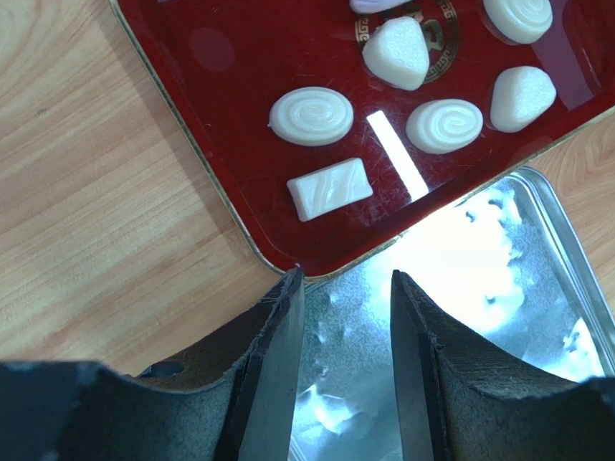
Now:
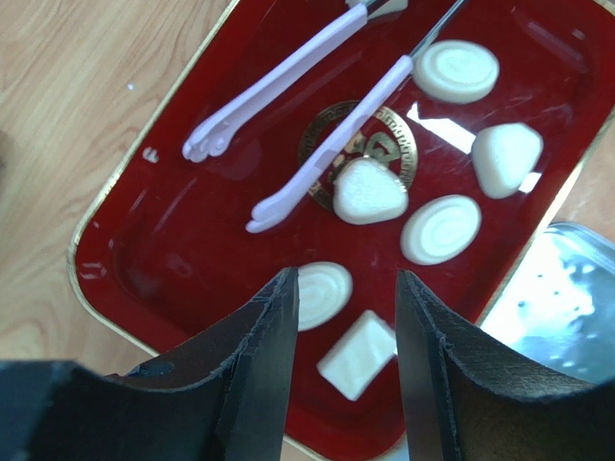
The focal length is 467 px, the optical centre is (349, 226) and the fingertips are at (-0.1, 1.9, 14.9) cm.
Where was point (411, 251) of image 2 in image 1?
[413, 129]
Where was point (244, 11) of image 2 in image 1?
out of view
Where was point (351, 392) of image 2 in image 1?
[313, 210]
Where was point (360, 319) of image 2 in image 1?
[346, 161]
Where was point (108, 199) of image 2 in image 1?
out of view
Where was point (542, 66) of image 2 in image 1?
[580, 48]
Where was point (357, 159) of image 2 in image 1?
[410, 15]
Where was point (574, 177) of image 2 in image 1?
[566, 137]
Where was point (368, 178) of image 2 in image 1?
[411, 33]
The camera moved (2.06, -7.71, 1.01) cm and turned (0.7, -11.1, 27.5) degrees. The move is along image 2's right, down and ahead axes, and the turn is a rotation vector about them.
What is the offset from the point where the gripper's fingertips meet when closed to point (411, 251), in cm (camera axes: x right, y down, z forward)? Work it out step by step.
Match in image 1: (413, 129)
Lens distortion: small
Corrected for the turn = (413, 129) rotated by (-0.7, 11.1, -27.5) degrees = (451, 90)
Parallax in y = 90 - 251 = -161 px
Pixels from centre = 90 - 226 = -136 px
Depth = (focal length * move down - pixels from centre * move ahead) / parallax = (467 * (-7.71) - (-136) * 1.01) / (-161) = (-3600.57 - (-137.36)) / (-161) = -3463.21 / (-161) = 21.5 cm
Right of the camera = (x - centre x) * depth / focal length = (411 - 349) * 21.5 / 467 = 2.9 cm
Down from the camera = (y - centre y) * depth / focal length = (251 - 226) * 21.5 / 467 = 1.2 cm
Offset = (right, down, depth) - fingertips = (2.9, 1.2, 21.5) - (-0.1, 1.9, 14.9) = (3.0, -0.7, 6.6) cm
Between the fingers? no
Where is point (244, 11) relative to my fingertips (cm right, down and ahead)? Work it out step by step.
Match in image 1: out of view, so can't triangulate
Depth: about 20.5 cm
Right of the camera = (x - centre x) * depth / focal length = (244 - 349) * 20.5 / 467 = -4.6 cm
Down from the camera = (y - centre y) * depth / focal length = (11 - 226) * 20.5 / 467 = -9.4 cm
Offset = (right, down, depth) - fingertips = (-4.6, -9.4, 20.5) - (-0.1, 1.9, 14.9) = (-4.5, -11.3, 5.6) cm
Between the fingers? no
